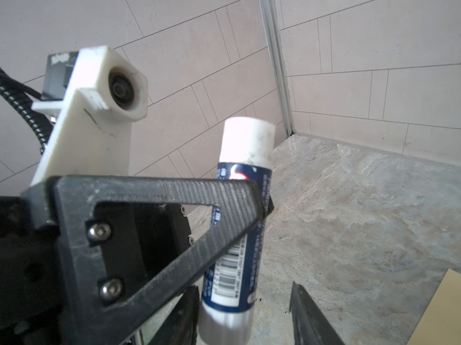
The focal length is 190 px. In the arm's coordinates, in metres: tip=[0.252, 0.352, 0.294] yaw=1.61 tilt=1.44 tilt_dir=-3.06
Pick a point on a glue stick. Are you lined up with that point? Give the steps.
Glue stick: pixel (252, 249)
Spot straight below the gripper: (242, 297)
Gap right in the image ≈ 0.013 m
Gap up in the image ≈ 0.001 m
Image right, in the arm's axes = (cos(yaw), sin(yaw)) = (cos(1.61), sin(1.61)) = (-0.039, 0.999)
Image up, in the arm's axes = (-sin(yaw), cos(yaw)) = (-0.999, -0.039)
Move = gap right · image right + gap up · image up = 0.013 · (-0.039, 0.999) + 0.001 · (-0.999, -0.039) = (-0.002, 0.013) m
New position = tip + move = (0.252, 0.352) + (-0.002, 0.013) = (0.250, 0.365) m
Distance to move = √((-0.002)² + 0.013²) = 0.013 m
Lined up (within 0.02 m)? 0.013 < 0.02, so yes
